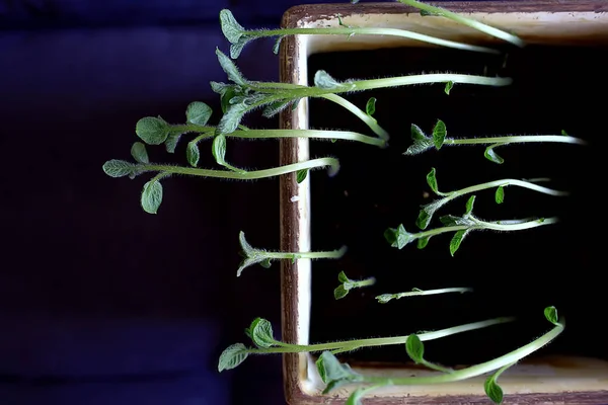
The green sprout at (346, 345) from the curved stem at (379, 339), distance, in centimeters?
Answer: Looks like 0.7 cm.
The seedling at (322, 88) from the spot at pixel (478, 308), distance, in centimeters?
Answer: Looks like 7.9 cm.
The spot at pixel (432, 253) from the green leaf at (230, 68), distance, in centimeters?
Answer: Looks like 7.4 cm.
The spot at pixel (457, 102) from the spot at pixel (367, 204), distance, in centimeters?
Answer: Looks like 3.3 cm.
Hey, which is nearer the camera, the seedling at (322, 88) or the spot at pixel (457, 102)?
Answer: That's the seedling at (322, 88).
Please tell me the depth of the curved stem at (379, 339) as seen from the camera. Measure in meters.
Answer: About 0.191 m from the camera.
